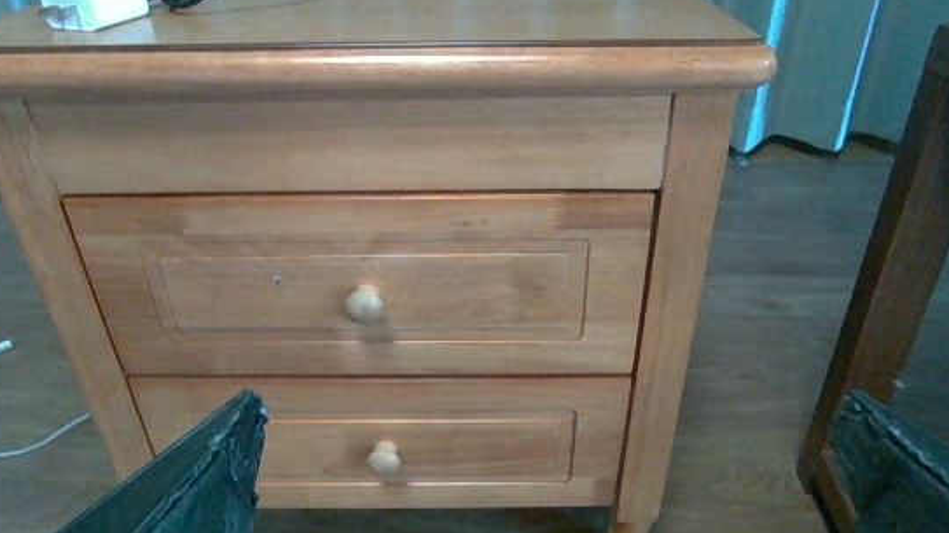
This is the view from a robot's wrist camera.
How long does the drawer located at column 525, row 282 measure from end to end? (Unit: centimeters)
approximately 37.4cm
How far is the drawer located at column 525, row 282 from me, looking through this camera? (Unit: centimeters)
approximately 47.1cm
